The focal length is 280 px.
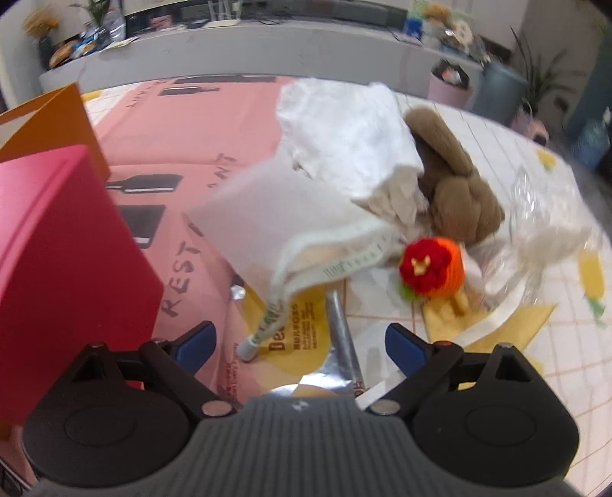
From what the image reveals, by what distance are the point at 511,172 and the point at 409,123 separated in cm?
20.7

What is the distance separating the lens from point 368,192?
0.175 m

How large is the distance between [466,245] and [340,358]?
0.422 ft

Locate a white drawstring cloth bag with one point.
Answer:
(291, 226)

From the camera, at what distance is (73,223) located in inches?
3.21

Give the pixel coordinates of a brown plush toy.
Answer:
(455, 187)

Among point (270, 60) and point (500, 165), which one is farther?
point (270, 60)

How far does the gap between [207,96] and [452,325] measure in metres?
0.360

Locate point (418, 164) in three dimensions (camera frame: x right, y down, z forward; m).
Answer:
(0.070, -0.056, 0.155)

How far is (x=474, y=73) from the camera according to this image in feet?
3.552

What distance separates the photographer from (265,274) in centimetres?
16.6

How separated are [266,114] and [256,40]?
1.325m

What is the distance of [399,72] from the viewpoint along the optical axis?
121.4 cm

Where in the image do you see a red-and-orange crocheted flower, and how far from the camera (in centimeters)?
(430,268), 15.7 centimeters

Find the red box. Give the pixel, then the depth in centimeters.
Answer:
(57,260), 7.5 centimeters

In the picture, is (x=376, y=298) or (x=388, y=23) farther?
(x=388, y=23)

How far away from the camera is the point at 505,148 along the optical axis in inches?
11.67

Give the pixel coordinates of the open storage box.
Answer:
(50, 119)

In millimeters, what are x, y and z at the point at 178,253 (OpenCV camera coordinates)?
(-80, -3, 175)

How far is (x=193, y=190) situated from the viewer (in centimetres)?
20.9

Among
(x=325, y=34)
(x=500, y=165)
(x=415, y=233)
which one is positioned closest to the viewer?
(x=415, y=233)

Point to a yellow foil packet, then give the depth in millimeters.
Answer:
(302, 329), 155 millimeters

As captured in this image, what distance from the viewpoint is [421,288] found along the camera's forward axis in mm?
163
